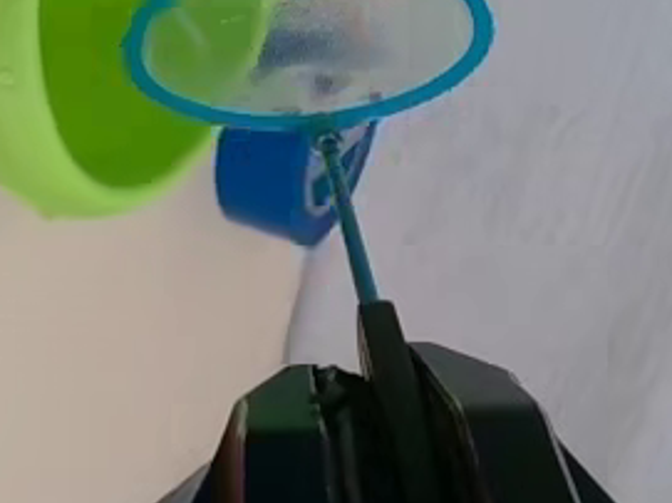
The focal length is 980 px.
### Give the depth of the surface at (474,449) relative to the camera. Report lengths in meters.
0.069 m

### Checking: how far is the surface at (569,229) from my camera right now (meters)?
0.654 m

### What is the direct line distance between the surface at (616,375) and the surface at (474,449) (meters)?
0.615 m

### Distance between the surface at (569,229) and the surface at (425,370) please
Report lengths in meters.
0.590 m

### Checking: how far is the surface at (544,167) from the surface at (643,251) (meters)?
0.084 m

